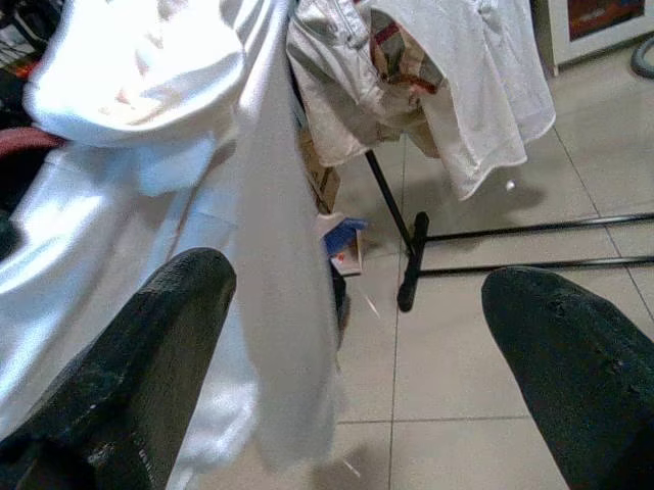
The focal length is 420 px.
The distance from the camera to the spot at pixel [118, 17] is 20 centimeters.
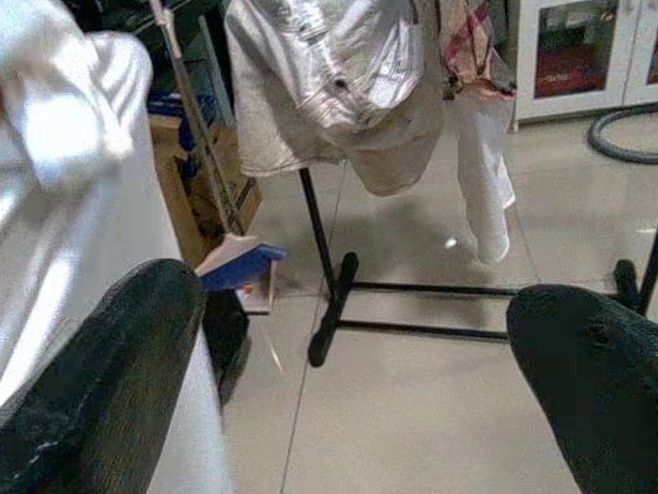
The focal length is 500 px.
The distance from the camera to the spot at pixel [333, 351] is 107 centimeters.
